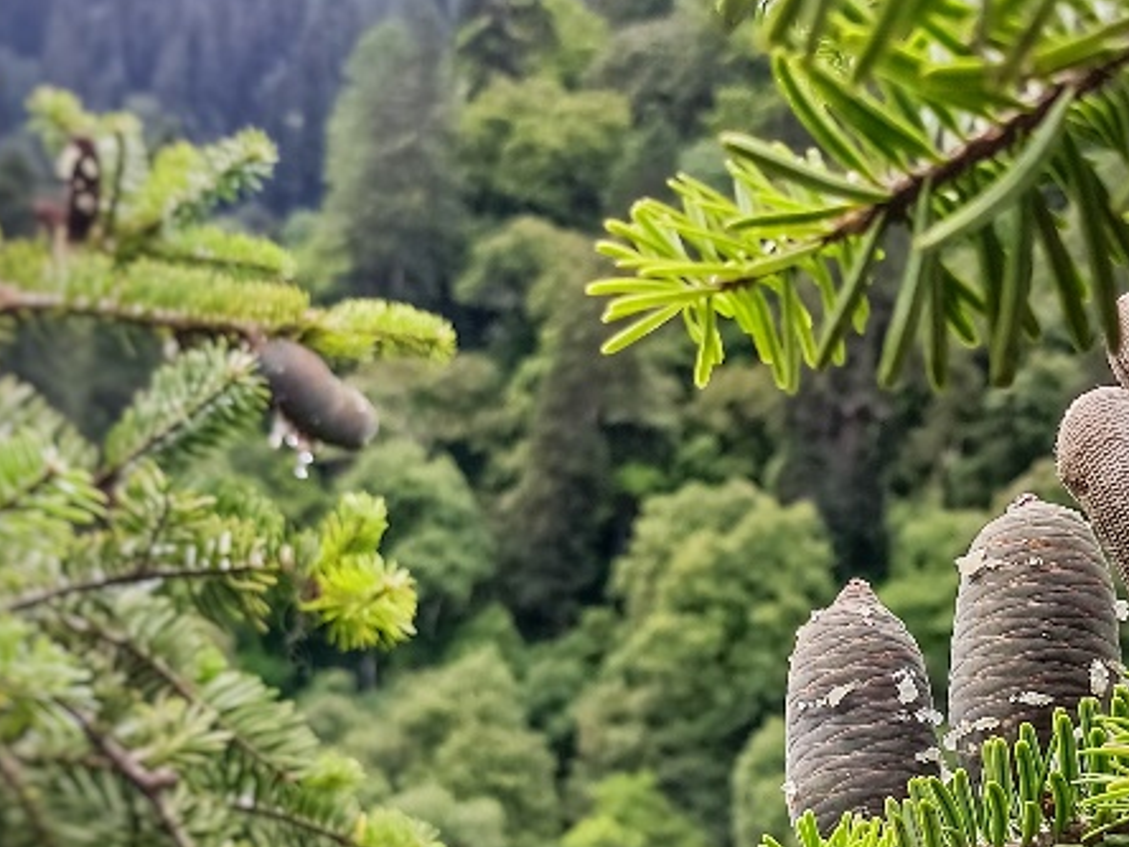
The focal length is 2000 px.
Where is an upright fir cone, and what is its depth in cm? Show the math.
Location: (855, 713)
Opposite edges: (848, 815), (865, 583)
Apparent size = √((865 − 848)² + (815 − 583)²) = 233 px
Real size ≈ 6.5 cm
Distance = focal length × real size / apparent size = 2000 × 6.5 / 233 = 55.8 cm
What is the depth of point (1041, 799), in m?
0.492
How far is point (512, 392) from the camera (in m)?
0.695
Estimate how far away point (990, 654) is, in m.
0.568
